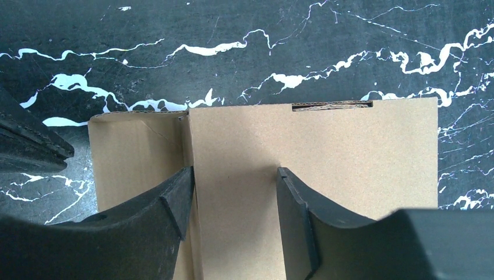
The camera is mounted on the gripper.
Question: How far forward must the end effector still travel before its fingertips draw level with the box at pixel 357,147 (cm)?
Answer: 1.6 cm

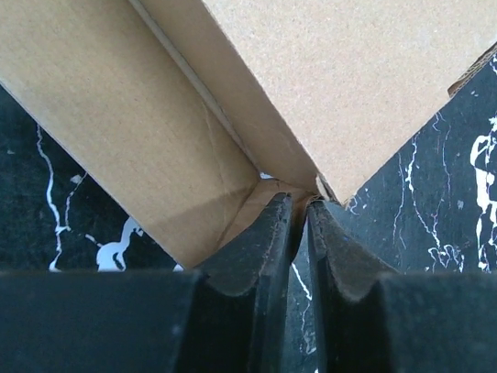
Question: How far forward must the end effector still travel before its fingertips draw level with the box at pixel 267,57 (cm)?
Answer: 1.3 cm

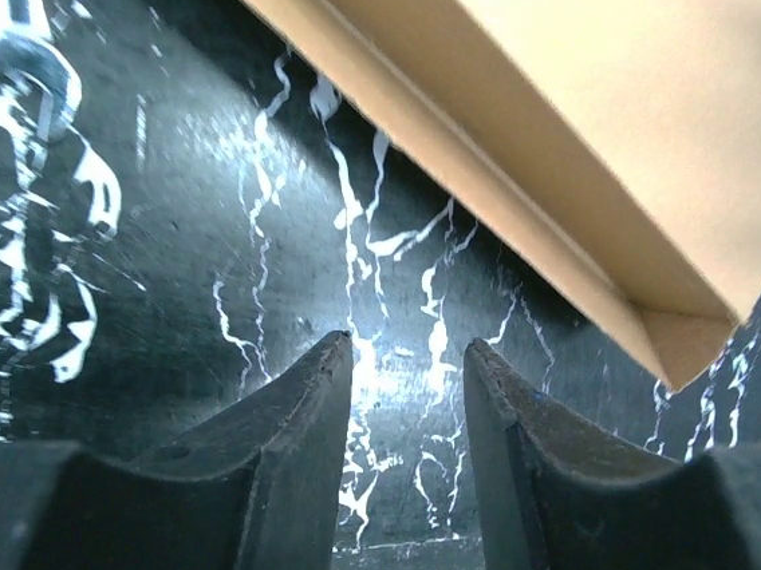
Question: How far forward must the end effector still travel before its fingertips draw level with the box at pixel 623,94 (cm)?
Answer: 9.7 cm

